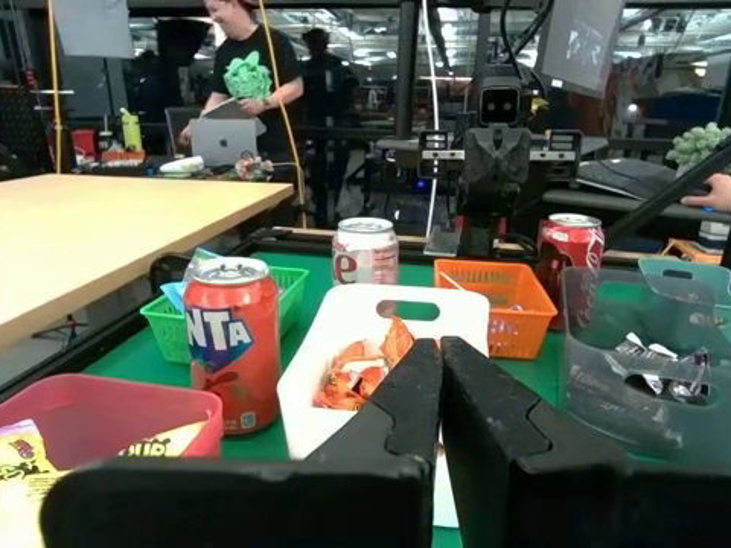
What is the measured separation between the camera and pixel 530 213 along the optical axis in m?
1.08

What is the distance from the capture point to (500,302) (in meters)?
0.60

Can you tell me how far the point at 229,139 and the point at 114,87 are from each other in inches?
67.79

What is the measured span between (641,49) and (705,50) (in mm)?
365

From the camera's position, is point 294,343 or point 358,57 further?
point 358,57

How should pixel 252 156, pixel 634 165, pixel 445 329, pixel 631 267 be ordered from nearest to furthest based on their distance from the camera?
pixel 445 329 → pixel 631 267 → pixel 634 165 → pixel 252 156

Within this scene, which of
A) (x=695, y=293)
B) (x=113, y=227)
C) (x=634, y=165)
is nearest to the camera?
(x=695, y=293)

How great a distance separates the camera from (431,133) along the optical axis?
1.914ft

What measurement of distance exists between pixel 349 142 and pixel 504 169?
3.02 meters

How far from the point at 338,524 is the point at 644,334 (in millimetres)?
556

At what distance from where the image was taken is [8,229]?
2.730ft

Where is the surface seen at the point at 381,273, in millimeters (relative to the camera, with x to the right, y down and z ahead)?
(16, -1, 475)

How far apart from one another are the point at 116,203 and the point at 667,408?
3.472 feet

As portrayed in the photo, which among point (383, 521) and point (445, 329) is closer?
point (383, 521)

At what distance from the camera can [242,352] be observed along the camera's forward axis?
0.34m

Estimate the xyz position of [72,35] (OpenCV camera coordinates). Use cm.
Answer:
(-184.1, -149.7, 312.3)

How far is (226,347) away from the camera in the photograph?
335 millimetres

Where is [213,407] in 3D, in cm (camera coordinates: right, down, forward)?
(-9.1, 8.0, 29.7)

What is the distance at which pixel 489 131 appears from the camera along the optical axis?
1.786ft

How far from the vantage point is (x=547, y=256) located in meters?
0.53

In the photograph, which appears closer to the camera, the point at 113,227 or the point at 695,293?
the point at 695,293

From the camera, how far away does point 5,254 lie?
69.8 centimetres

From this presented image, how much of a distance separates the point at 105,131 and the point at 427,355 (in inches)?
120.17
